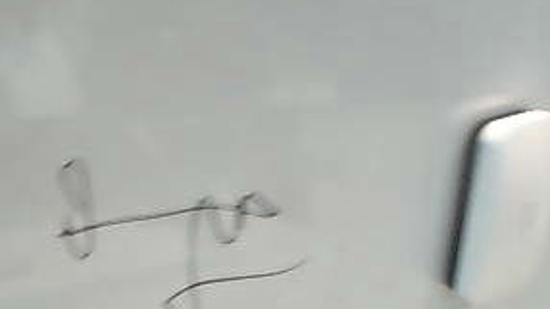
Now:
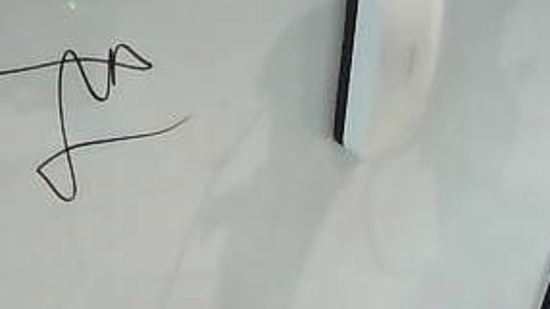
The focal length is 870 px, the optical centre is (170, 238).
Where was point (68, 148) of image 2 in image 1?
[193, 285]
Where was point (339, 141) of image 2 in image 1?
[453, 287]
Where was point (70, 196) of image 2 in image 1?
out of view
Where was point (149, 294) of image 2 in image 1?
out of view
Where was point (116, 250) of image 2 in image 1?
out of view
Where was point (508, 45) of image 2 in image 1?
out of view
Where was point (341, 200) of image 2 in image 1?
out of view
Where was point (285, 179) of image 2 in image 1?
out of view
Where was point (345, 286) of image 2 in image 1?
out of view
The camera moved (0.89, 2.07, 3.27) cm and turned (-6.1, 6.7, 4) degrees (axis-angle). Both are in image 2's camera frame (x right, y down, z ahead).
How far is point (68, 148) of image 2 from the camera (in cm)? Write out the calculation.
Match in image 1: (193, 285)
Lens distortion: small
Without the rotation = (193, 285) rotated by (6.1, -6.7, -4) degrees = (91, 194)
Disparity in y = 194 − 148 = 46 px
Pixels from centre = 194 − 238 = -44 px
Depth = (focal length × move down − pixels from centre × move ahead) / disparity = (870 × 2.07 − (-44) × 3.27) / 46 = (1800.9 − (-143.88)) / 46 = 1944.78 / 46 = 42.3 cm
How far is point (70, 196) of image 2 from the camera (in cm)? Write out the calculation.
Match in image 1: out of view, so can't triangulate
Estimated depth ≈ 44.6 cm
